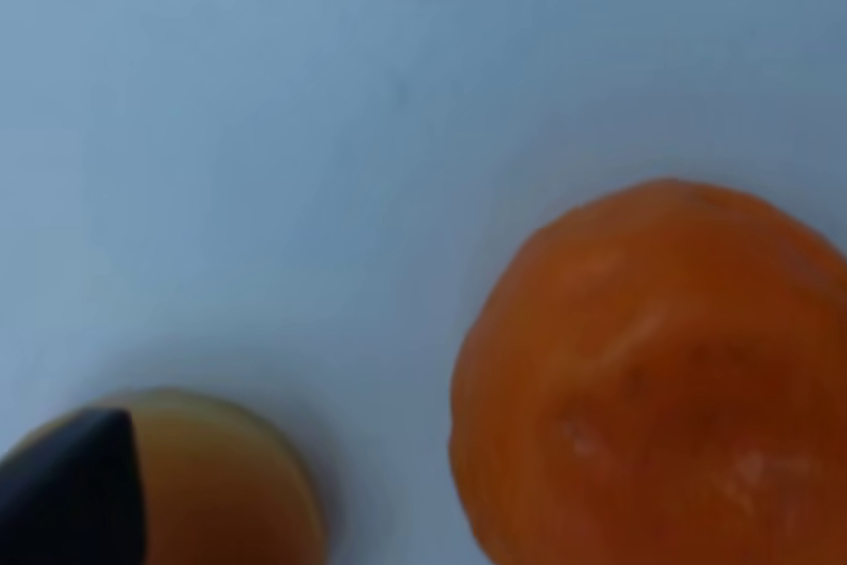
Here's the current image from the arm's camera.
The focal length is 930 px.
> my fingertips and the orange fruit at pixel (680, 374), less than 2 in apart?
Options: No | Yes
Yes
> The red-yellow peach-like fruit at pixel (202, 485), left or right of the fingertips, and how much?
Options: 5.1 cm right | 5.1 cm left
5.1 cm left
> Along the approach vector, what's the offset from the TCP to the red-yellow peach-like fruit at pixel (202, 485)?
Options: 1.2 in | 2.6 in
1.2 in
